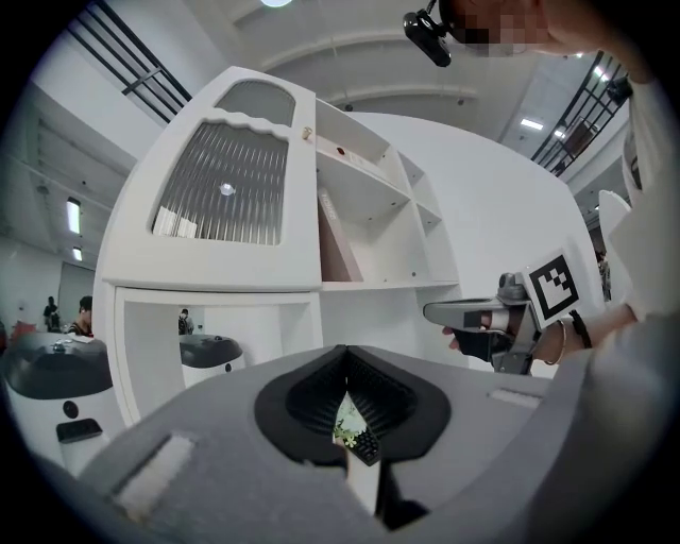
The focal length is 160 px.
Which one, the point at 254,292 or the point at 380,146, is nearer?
the point at 254,292

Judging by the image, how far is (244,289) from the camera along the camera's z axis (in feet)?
0.598

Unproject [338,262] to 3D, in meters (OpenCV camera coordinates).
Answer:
(-0.007, -0.018, 0.382)

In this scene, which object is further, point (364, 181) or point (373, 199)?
point (373, 199)

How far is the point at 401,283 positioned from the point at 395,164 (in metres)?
0.527

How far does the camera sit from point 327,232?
38.3cm

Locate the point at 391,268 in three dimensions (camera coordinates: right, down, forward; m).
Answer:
(0.193, -0.008, 0.599)

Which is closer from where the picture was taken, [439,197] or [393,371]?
[393,371]

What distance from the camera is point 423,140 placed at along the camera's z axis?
829 mm

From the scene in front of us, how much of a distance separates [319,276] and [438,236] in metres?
0.725

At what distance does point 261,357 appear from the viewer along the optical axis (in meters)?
0.986

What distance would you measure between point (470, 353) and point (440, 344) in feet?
2.135

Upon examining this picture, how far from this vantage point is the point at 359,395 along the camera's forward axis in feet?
0.299

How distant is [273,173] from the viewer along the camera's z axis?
0.240m

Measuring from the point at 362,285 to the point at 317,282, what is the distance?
0.105 m

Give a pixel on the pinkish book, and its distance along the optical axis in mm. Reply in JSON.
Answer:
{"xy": [336, 241], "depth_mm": 375}

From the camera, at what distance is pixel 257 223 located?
211 millimetres

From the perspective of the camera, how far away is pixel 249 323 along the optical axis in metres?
1.061
